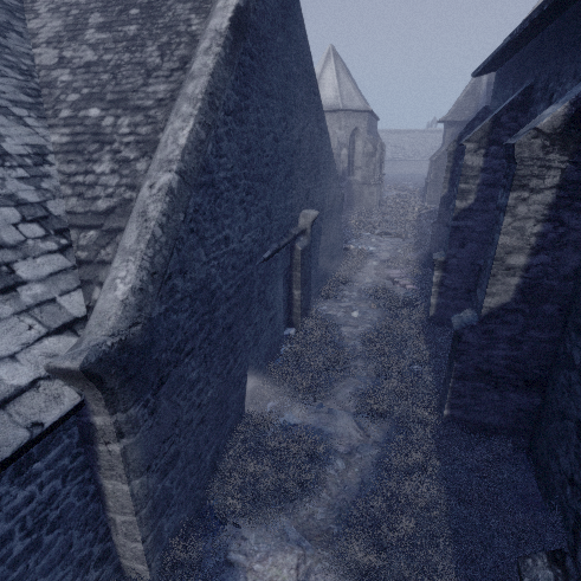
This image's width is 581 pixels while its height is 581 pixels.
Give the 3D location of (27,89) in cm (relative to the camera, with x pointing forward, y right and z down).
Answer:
(597, -396, -304)

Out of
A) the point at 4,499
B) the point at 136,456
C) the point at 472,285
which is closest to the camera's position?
the point at 4,499

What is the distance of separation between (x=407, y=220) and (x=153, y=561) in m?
25.7

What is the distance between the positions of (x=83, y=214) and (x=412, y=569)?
5.68 meters

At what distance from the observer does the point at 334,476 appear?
19.5 feet

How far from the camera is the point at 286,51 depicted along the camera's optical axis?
330 inches

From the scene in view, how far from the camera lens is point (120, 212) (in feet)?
15.2

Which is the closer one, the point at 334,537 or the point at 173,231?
the point at 173,231

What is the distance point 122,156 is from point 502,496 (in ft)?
23.9

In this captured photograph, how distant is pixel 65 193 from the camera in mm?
4967

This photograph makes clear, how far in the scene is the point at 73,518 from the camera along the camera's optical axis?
12.1ft

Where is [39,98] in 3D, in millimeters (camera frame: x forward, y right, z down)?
(6020, -3820, -2922)

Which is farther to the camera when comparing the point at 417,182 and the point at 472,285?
the point at 417,182

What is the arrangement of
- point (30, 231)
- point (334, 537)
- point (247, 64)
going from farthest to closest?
point (247, 64)
point (334, 537)
point (30, 231)

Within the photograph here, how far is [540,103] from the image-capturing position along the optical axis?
7519 mm

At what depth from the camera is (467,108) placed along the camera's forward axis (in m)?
31.0

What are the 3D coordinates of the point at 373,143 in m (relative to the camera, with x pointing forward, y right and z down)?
(29.52, 6.49, -11.37)

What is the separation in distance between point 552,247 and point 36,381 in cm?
629

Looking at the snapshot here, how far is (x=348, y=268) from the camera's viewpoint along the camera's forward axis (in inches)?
632

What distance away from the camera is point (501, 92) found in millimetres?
10999

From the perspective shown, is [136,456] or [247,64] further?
[247,64]

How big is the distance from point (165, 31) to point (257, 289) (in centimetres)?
451

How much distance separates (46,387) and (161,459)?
1.62 metres
